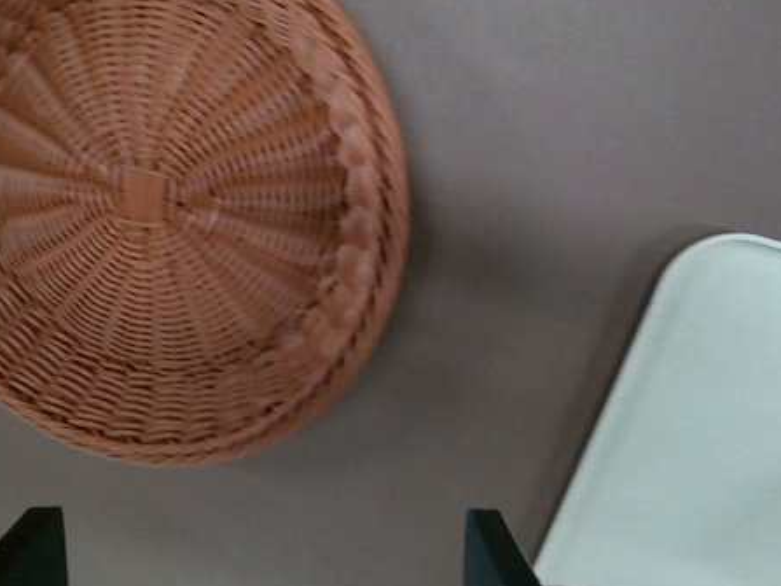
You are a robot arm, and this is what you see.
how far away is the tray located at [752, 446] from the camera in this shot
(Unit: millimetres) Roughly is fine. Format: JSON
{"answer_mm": 362}
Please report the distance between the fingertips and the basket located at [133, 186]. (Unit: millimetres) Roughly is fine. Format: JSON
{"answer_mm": 260}
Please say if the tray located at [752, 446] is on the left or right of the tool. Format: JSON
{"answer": "right"}
